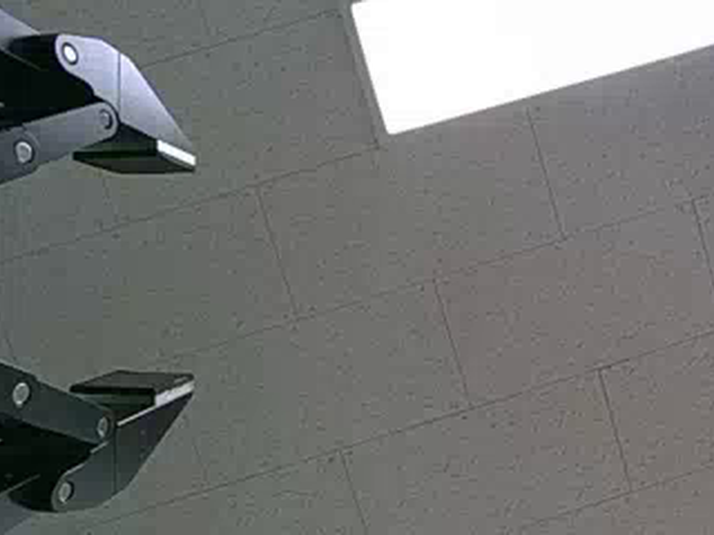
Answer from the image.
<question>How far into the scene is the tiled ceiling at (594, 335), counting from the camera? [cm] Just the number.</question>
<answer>101.0</answer>
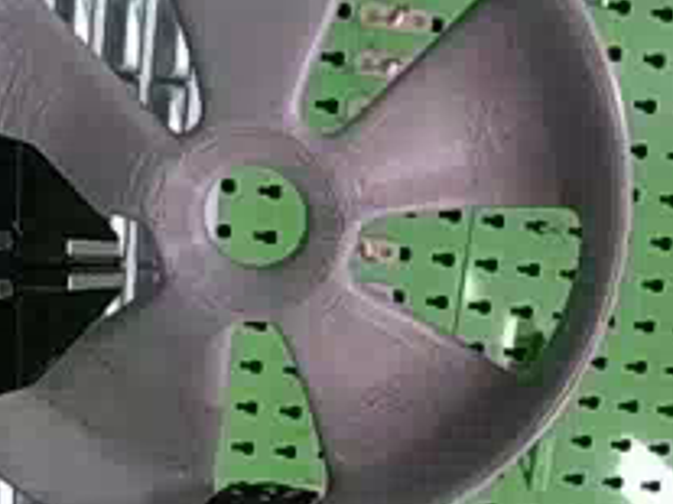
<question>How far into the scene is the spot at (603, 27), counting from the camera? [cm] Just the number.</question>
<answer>74.0</answer>
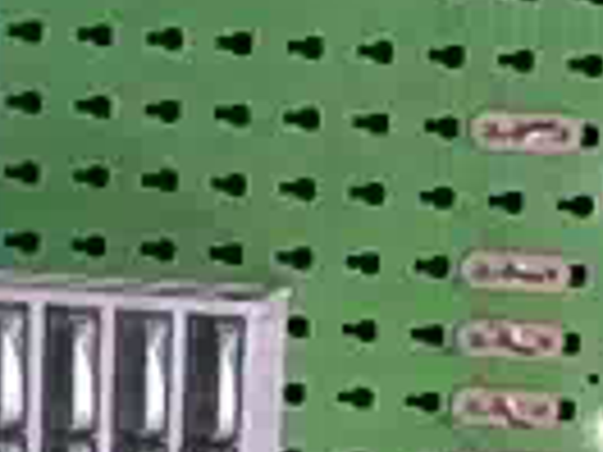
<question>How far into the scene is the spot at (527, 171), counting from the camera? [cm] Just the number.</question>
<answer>70.5</answer>
